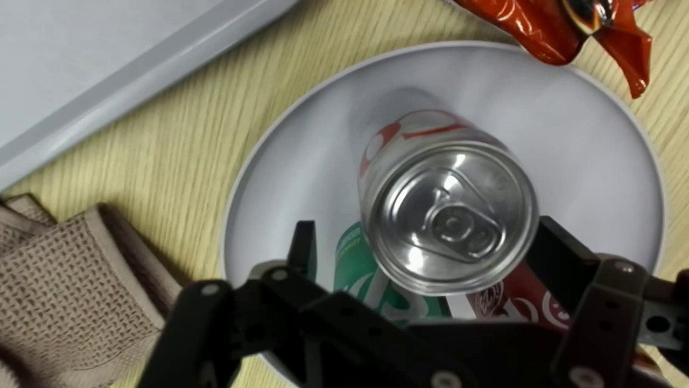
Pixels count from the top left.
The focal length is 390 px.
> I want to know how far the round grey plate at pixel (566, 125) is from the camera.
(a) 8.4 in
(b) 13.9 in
(a) 8.4 in
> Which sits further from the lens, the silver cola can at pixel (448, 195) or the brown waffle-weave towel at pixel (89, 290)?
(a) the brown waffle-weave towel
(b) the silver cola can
(a) the brown waffle-weave towel
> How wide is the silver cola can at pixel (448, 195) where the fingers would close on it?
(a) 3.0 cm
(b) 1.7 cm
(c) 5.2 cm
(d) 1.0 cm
(c) 5.2 cm
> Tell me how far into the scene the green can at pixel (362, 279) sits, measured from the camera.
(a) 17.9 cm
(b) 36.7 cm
(a) 17.9 cm
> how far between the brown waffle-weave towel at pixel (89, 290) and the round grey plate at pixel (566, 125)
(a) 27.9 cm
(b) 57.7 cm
(a) 27.9 cm
